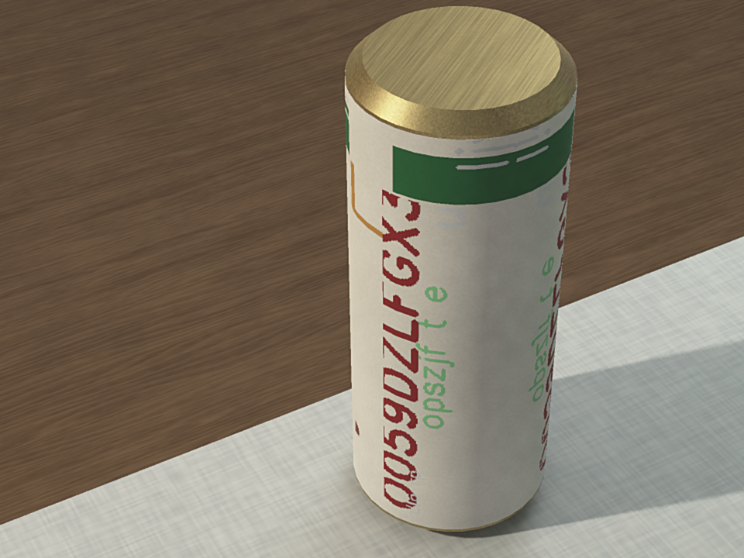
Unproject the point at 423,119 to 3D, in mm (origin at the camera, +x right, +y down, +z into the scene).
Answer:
(11, -34, 350)

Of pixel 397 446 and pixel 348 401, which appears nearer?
pixel 397 446

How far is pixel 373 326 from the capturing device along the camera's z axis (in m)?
0.396

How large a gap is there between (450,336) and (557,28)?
2079 millimetres

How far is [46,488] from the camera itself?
169.1 cm

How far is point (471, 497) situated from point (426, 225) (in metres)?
0.089

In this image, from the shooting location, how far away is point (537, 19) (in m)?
2.431

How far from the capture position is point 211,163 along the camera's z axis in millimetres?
2146

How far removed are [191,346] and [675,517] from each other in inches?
57.32

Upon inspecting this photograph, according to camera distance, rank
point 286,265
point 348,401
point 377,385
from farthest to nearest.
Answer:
point 286,265
point 348,401
point 377,385

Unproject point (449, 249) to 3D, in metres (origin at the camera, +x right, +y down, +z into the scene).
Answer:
(0.018, -0.007, 0.369)

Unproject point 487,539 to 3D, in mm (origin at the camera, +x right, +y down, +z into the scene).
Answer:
(31, 69, 432)

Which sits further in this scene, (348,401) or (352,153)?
(348,401)

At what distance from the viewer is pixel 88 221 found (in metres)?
2.051

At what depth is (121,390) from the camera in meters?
1.807

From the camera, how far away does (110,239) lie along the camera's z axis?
202.1 centimetres

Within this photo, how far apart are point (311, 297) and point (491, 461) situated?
59.82 inches

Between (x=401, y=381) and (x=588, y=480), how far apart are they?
0.078m

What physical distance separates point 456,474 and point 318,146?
1.779 m

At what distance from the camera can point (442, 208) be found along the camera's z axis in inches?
14.24

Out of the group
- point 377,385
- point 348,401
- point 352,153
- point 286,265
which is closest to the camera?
point 352,153

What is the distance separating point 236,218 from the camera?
205.2 cm
